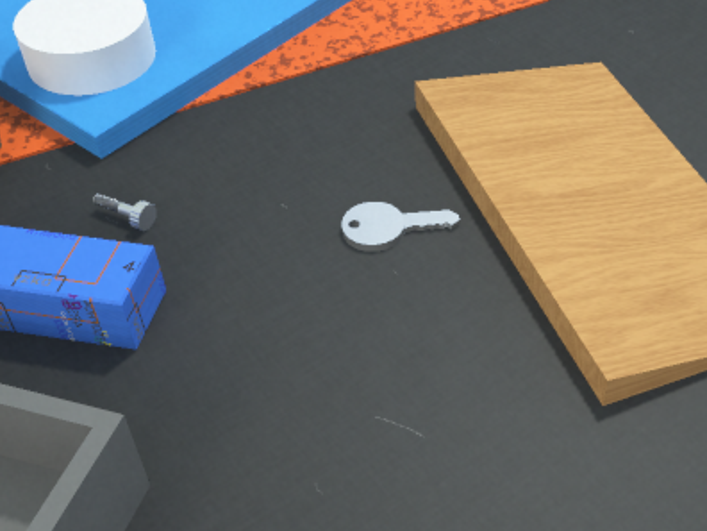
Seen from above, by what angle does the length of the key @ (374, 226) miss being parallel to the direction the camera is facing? 80 deg.
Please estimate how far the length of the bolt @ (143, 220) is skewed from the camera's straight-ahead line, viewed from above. 57 deg.
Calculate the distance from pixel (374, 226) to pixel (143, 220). 3in.
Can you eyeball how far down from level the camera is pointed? 45 deg.
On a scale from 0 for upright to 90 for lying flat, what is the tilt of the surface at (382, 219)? 90 deg.
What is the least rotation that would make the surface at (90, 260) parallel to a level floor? 0 deg.
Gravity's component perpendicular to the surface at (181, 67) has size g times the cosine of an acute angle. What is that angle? 0 deg.
